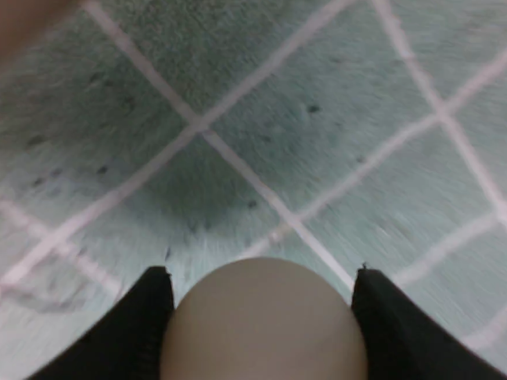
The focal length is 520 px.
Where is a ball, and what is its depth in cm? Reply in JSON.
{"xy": [262, 324], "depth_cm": 8.9}
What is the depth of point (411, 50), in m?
0.136
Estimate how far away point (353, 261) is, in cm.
16.2
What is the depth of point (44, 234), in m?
0.138
